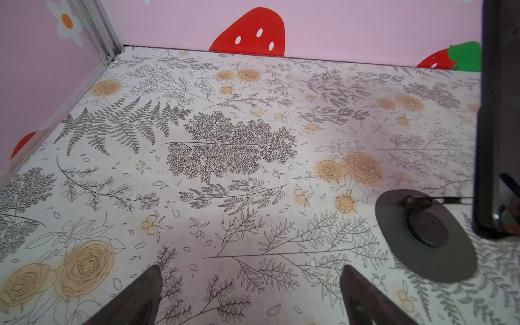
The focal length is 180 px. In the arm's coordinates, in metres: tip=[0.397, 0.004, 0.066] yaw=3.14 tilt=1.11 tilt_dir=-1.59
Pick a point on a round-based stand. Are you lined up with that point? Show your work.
Round-based stand: at (428, 240)
Where the gripper would land if lowered straight down: (251, 285)
Gap right in the image ≈ 0.155 m
Gap up in the image ≈ 0.030 m
Image right, in the arm's axes = (cos(yaw), sin(yaw)) = (cos(3.14), sin(3.14)) = (-1.000, 0.002)
Image up, in the arm's axes = (-sin(yaw), cos(yaw)) = (-0.002, -1.000)
Move = gap right × image right + gap up × image up = 0.155 × (-1.000, 0.002) + 0.030 × (-0.002, -1.000) = (-0.155, -0.030) m
Target = tip + move = (0.397, 0.004) + (-0.155, -0.030) = (0.242, -0.026) m
Length of the move = √((-0.155)² + (-0.030)²) = 0.158 m
Lined up (within 0.02 m)? 0.158 ≥ 0.02, so no
